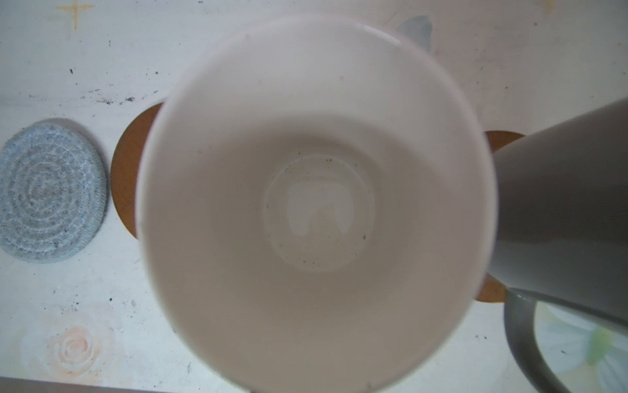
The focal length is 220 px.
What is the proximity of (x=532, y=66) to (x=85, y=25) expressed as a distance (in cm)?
35.7

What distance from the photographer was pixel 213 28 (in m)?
0.18

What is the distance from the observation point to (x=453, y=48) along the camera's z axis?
16.6cm

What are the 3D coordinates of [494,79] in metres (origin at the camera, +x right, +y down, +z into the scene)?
(0.139, -0.089, 0.164)

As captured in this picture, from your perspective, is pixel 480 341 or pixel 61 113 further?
pixel 61 113

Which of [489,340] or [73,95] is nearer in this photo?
[489,340]

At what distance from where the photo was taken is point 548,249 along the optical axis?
0.250ft

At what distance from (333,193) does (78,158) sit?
208 mm

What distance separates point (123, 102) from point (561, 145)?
0.893 feet

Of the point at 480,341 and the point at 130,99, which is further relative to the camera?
the point at 130,99

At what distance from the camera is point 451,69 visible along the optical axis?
16.6cm

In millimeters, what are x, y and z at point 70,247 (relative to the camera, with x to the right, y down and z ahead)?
(-192, 29, 177)

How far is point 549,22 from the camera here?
0.16 meters

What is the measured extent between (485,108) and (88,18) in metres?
0.33

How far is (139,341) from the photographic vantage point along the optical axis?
0.585 ft

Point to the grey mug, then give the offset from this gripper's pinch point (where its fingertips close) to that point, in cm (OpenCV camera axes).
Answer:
[560, 204], offset (8.2, -5.2, -2.4)

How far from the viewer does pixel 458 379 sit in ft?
0.53

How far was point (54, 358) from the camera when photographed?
18.3 centimetres
